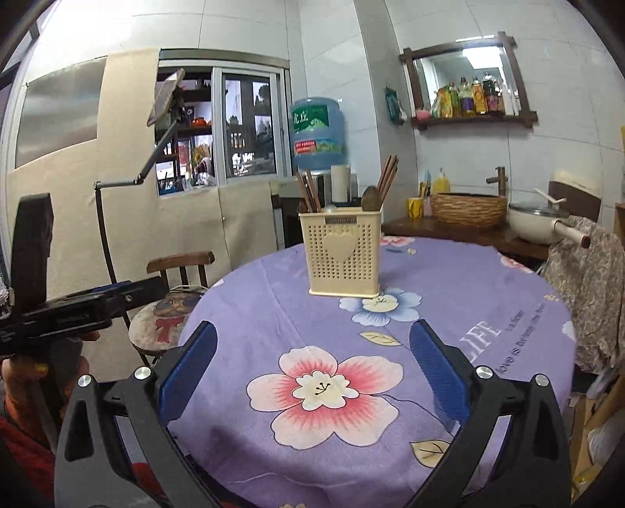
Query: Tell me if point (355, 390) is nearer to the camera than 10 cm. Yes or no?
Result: no
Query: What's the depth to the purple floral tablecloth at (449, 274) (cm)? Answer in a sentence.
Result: From the lens, the purple floral tablecloth at (449, 274) is about 46.7 cm away.
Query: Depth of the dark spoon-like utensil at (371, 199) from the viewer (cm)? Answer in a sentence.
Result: The distance from the camera to the dark spoon-like utensil at (371, 199) is 40.6 cm.
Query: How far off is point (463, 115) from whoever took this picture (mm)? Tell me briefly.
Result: The camera sees point (463, 115) at a depth of 926 mm.
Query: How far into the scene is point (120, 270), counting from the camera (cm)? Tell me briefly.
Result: Looking through the camera, point (120, 270) is about 83.8 cm away.
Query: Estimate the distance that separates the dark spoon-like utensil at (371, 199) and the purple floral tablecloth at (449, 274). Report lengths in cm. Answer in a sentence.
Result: The real-world distance between the dark spoon-like utensil at (371, 199) and the purple floral tablecloth at (449, 274) is approximately 25.1 cm.
